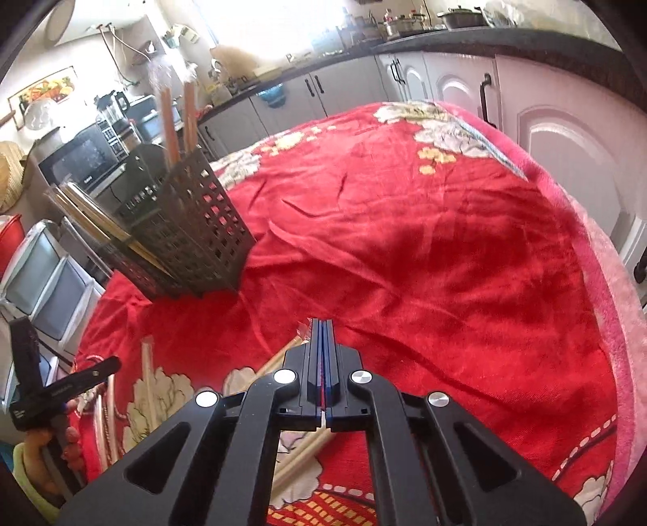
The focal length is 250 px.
**Question:** The surface at (x=212, y=385) — depth? In centimetres, please. Reply in plain English.
**Answer:** Roughly 16.0 cm.

**Question:** Is the surface at (x=221, y=151) more distant from the camera than 400 cm?
**Answer:** no

**Question:** Does the camera see the surface at (x=311, y=187) from a shorter distance than the surface at (x=375, y=77)?
**Answer:** yes

**Question:** Compared with the surface at (x=425, y=273), is the surface at (x=274, y=295) closer to the camera?
**Answer:** no

